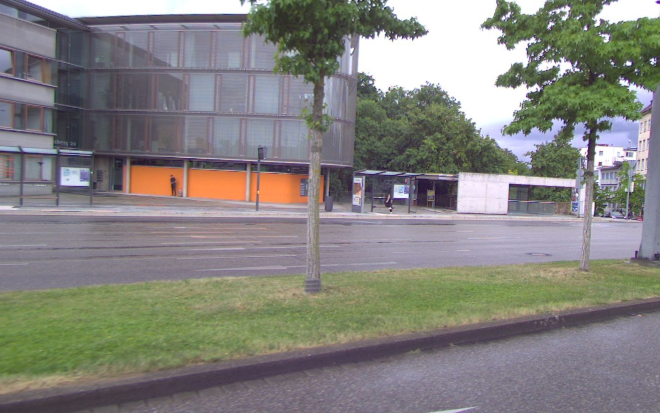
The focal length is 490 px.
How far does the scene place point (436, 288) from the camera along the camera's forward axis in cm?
733

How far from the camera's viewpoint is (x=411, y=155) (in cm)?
4628

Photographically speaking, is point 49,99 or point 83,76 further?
point 83,76

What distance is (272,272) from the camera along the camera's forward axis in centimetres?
921

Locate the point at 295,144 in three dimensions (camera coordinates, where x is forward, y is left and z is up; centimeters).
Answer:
(3752, 259, 450)

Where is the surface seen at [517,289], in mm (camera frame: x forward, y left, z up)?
(7234, -2820, -1200)

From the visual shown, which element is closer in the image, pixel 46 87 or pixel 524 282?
pixel 524 282

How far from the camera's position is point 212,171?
40461 mm

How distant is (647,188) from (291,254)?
8.59m

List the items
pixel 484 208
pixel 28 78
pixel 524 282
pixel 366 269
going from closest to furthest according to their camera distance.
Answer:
1. pixel 524 282
2. pixel 366 269
3. pixel 28 78
4. pixel 484 208

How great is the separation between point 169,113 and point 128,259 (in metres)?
29.9

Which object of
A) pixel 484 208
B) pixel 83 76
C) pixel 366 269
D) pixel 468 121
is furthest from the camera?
pixel 468 121

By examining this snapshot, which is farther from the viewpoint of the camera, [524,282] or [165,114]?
[165,114]

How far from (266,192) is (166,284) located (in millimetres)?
31944

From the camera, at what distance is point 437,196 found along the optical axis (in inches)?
2001

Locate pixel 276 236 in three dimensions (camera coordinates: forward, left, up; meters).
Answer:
(17.38, 1.85, -0.99)

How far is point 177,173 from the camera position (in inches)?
1621

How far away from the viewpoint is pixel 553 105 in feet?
31.4

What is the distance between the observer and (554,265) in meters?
10.2

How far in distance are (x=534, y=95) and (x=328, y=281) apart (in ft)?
21.3

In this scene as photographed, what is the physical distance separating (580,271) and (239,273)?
21.7ft

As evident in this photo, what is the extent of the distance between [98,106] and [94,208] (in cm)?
2036

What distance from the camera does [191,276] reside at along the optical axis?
833 centimetres
